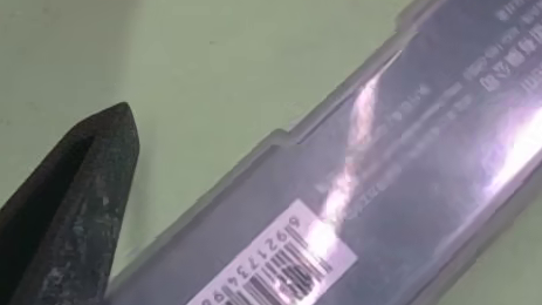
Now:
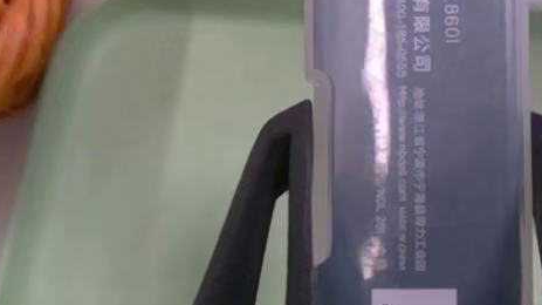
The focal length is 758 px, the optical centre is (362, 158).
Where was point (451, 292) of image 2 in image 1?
out of view
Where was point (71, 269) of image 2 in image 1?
out of view
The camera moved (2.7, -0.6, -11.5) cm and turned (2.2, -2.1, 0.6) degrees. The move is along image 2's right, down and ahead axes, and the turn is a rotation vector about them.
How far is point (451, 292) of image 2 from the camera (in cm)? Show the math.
Same point in image 1: out of view, so can't triangulate
Depth ~ 14.8 cm
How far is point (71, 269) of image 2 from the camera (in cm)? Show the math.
Same point in image 1: out of view, so can't triangulate
Depth ~ 23.9 cm
